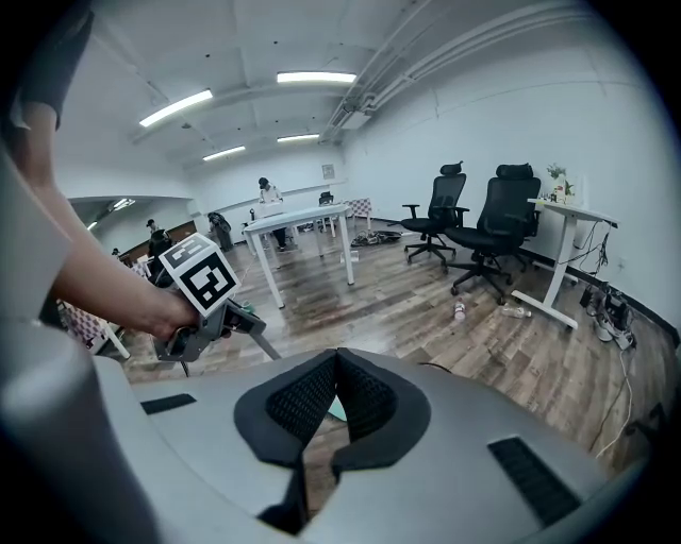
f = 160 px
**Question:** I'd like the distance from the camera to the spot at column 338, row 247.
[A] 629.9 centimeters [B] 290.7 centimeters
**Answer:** B

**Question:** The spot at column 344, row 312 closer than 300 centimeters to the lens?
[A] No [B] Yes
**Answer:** B

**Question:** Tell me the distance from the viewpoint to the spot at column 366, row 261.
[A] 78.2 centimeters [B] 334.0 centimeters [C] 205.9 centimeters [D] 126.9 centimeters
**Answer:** C

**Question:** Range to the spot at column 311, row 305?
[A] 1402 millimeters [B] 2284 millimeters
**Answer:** A

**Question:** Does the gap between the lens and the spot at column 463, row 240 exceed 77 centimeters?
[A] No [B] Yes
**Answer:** B

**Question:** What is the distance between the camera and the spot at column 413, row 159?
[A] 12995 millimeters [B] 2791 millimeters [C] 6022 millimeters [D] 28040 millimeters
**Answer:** B

